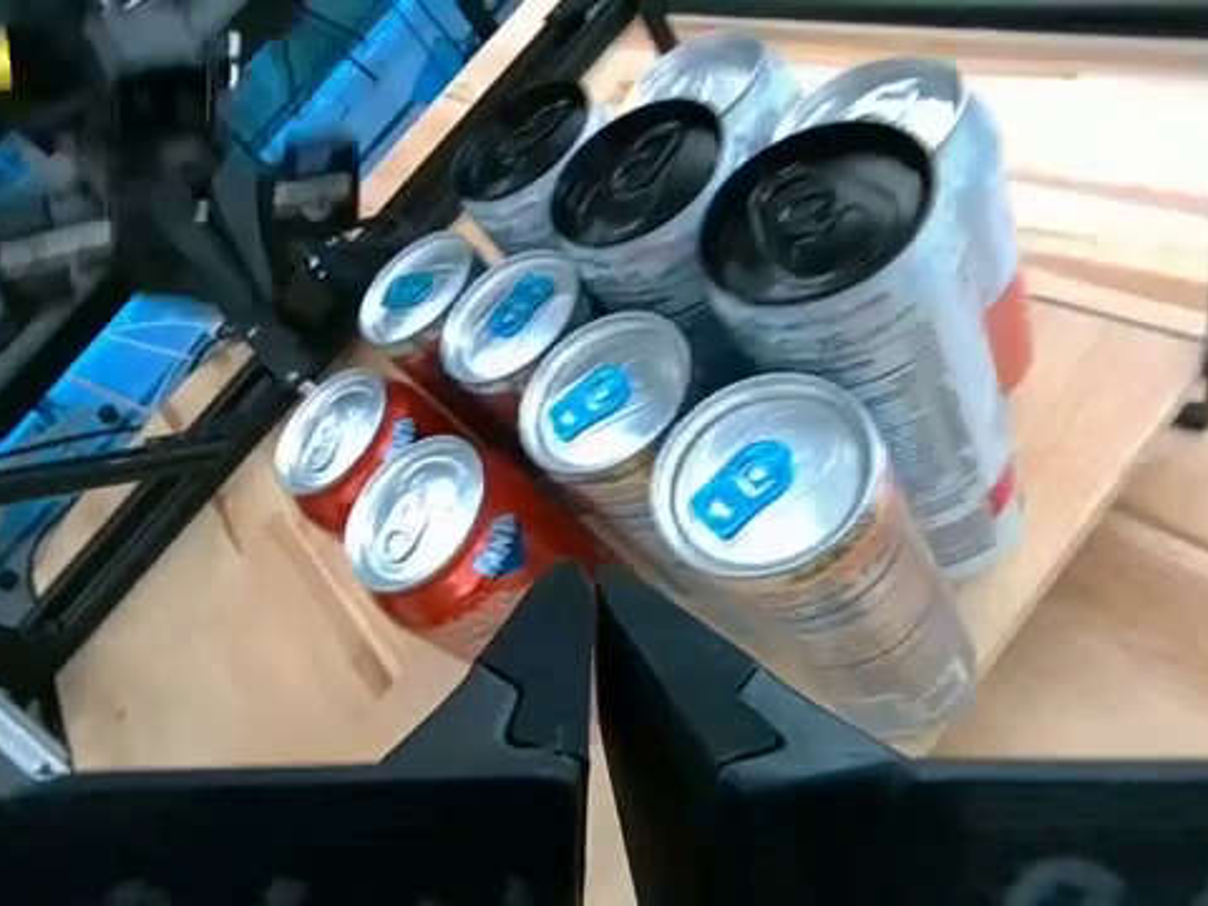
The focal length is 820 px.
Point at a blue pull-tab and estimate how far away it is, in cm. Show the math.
Location: (751, 479)
Edge pixels: (707, 525), (786, 447)
Size in the image = sqrt((786 - 707)^2 + (525 - 447)^2) = 111 px
Real size ≈ 2.5 cm
Depth = focal length * real size / size in the image = 820 * 2.5 / 111 = 18.5 cm
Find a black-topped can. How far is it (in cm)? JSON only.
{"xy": [509, 159], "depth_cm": 26.8}
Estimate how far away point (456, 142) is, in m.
0.710
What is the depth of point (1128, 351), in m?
0.286
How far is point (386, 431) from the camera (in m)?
0.292
